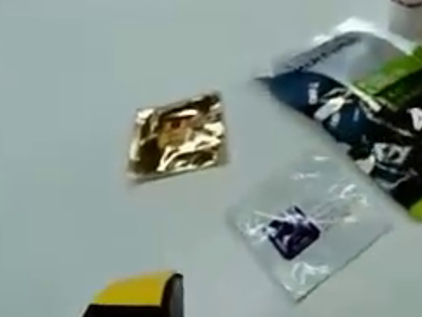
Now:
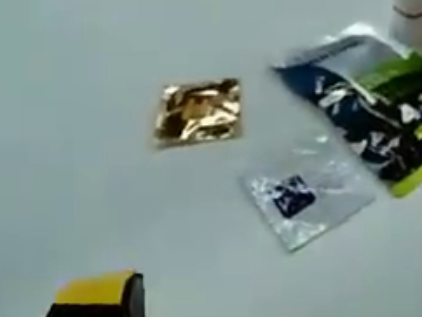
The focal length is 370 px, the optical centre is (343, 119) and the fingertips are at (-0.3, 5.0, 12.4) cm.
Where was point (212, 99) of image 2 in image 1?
[191, 120]
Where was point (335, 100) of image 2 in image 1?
[333, 110]
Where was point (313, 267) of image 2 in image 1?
out of view
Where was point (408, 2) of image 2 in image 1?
out of view
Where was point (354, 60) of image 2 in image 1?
[352, 61]
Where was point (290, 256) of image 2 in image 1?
[295, 306]
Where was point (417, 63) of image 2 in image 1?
out of view
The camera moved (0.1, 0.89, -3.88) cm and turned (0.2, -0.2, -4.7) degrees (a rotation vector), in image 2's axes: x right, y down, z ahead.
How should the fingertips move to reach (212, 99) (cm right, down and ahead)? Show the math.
Same point in image 1: (191, 120)
Lens distortion: too large to triangulate
Depth: about 26.9 cm
Right of the camera: about -9.9 cm
Down from the camera: about -1.5 cm
Offset = (right, down, depth) - fingertips = (-9.9, -1.5, 26.9) - (-0.3, 5.0, 12.4) = (-9.6, -6.5, 14.5) cm
Would the fingertips close on that exact spot? no
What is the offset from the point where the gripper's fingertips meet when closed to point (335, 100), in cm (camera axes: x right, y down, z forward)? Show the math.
Same point in image 1: (333, 110)
Lens distortion: small
Corrected for the turn = (333, 110) rotated by (-0.2, 0.2, 4.7) degrees = (335, 111)
Shift in y = 111 - 100 = 11 px
Pixels from centre = 111 - 119 = -8 px
Depth = (focal length * move down - pixels from centre * move ahead) / shift = (370 * 0.89 - (-8) * (-3.88)) / 11 = (329.3 - 31.04) / 11 = 298.26 / 11 = 27.1 cm
Right of the camera = (x - centre x) * depth / focal length = (335 - 343) * 27.1 / 370 = -0.6 cm
Down from the camera = (y - centre y) * depth / focal length = (100 - 119) * 27.1 / 370 = -1.4 cm
Offset = (right, down, depth) - fingertips = (-0.6, -1.4, 27.1) - (-0.3, 5.0, 12.4) = (-0.3, -6.4, 14.7) cm
Would the fingertips close on that exact spot? no
